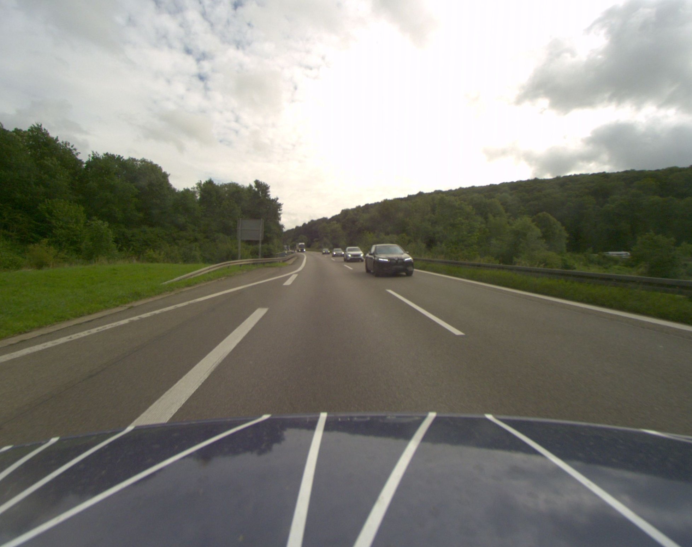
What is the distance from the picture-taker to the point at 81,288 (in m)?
11.6

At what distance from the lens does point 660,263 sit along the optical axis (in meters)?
73.0

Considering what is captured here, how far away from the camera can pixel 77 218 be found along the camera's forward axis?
37627mm

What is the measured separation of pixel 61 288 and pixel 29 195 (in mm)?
37625

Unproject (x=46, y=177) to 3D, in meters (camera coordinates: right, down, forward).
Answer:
(-37.22, -11.85, 36.61)

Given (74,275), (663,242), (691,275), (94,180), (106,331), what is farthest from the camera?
(691,275)

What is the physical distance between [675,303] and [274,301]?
9348 mm

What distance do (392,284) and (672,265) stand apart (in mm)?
88705

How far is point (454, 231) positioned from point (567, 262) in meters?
24.1

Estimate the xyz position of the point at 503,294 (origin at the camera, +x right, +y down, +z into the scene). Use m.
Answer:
(4.96, 0.62, 10.70)

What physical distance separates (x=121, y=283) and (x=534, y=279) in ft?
53.4

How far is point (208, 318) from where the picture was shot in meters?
7.89

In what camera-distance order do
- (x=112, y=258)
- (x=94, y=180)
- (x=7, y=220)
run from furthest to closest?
(x=94, y=180)
(x=7, y=220)
(x=112, y=258)

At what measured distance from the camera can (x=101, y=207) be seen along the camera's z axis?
43501 millimetres

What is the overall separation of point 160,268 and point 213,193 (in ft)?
155

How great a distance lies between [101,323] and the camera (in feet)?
24.1

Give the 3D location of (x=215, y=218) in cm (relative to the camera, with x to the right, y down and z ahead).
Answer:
(-2411, -1000, 5679)

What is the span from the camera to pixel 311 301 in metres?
10.3

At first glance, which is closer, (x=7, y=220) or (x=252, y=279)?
(x=252, y=279)

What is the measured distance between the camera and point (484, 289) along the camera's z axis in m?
11.8

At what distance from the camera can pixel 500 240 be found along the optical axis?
3133 inches

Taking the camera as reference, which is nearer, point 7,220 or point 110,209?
point 7,220

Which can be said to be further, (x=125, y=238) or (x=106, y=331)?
(x=125, y=238)
